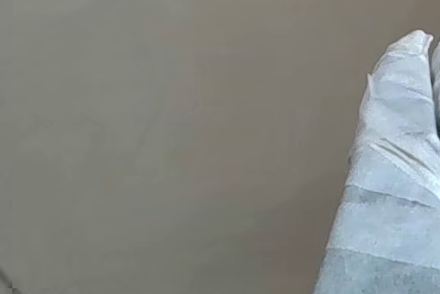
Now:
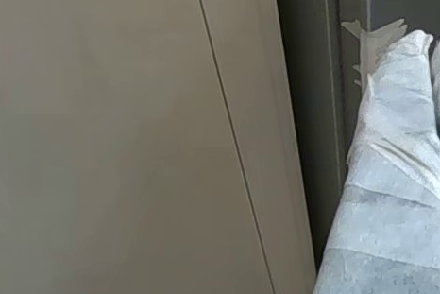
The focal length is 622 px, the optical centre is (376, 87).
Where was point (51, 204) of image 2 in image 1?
[294, 129]
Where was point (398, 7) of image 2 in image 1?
out of view
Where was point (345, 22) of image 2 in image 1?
out of view
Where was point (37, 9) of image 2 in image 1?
out of view
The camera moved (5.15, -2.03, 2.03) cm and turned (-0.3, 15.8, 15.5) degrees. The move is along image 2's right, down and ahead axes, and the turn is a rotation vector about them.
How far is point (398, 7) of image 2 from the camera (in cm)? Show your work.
Same point in image 1: out of view, so can't triangulate
Estimated depth ≈ 50.4 cm
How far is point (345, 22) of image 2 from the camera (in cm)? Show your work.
Same point in image 1: out of view, so can't triangulate
Estimated depth ≈ 52.5 cm
